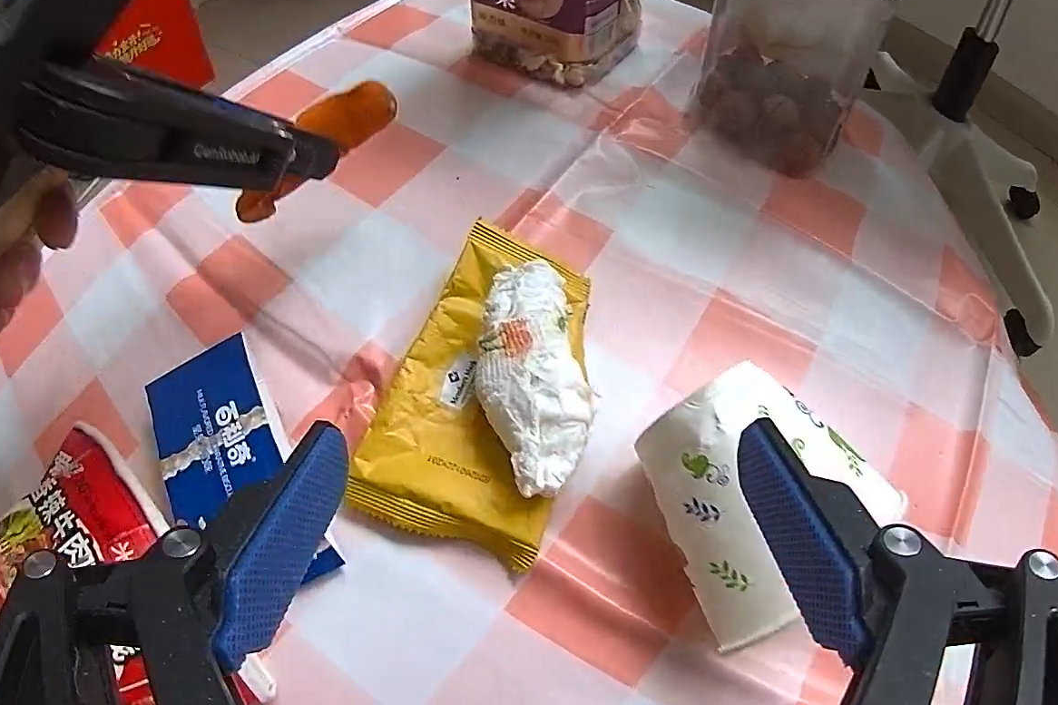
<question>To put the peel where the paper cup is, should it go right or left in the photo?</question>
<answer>Right.</answer>
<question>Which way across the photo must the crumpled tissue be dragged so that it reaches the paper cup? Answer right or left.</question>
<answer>Right.</answer>
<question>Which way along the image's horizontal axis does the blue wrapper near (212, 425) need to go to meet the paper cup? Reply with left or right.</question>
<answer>Right.</answer>
